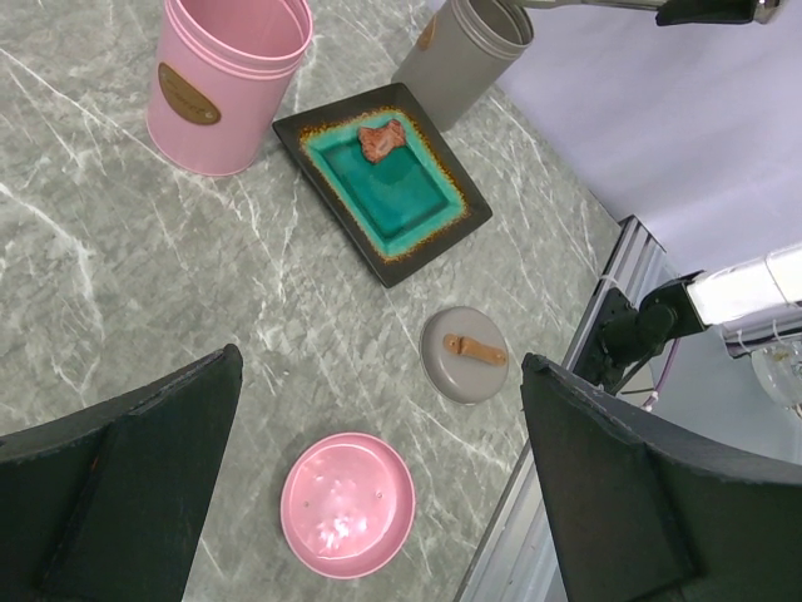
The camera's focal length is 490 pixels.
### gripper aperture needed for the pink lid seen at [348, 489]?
~11.1 cm

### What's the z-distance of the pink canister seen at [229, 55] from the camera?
~34.0 cm

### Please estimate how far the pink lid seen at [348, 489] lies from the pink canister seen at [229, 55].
~35.1 cm

